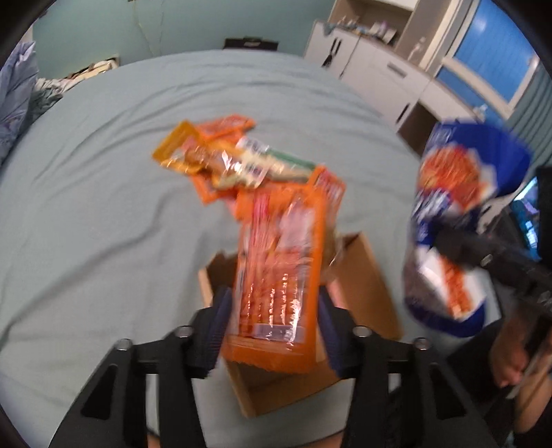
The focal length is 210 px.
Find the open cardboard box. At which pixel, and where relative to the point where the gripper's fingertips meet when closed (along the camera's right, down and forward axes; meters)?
[359, 276], offset (0.101, 0.011, 0.101)

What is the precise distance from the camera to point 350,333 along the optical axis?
7.7 centimetres

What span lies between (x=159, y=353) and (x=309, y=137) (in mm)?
439

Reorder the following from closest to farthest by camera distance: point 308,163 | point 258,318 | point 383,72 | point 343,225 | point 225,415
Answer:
point 258,318 → point 225,415 → point 343,225 → point 308,163 → point 383,72

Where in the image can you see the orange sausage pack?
(278, 272)

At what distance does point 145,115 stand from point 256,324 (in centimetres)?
47.0

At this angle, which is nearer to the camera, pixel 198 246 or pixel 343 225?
pixel 198 246

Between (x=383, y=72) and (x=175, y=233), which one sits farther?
(x=383, y=72)

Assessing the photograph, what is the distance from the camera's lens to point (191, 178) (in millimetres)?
292

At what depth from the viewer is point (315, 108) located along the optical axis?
0.48m

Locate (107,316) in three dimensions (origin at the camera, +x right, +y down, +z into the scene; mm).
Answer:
(-188, 91, 178)

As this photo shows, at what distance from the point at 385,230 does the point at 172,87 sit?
0.61 m

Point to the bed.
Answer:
(86, 207)

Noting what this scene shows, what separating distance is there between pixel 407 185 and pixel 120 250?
563 millimetres

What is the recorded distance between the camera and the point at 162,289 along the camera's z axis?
212 mm

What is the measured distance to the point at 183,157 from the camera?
0.982 feet

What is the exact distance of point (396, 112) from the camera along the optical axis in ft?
3.13

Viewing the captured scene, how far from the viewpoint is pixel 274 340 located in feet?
0.33

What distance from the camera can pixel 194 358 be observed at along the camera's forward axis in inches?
2.62

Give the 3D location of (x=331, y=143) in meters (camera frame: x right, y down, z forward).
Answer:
(0.124, -0.199, 0.413)
